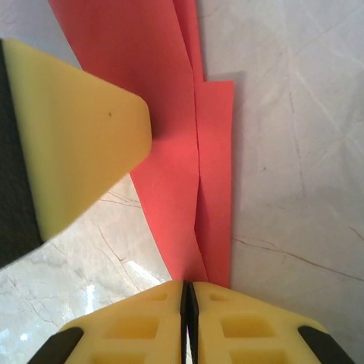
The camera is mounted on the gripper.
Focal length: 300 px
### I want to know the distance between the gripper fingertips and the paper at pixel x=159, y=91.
I'd put it at 6 centimeters.

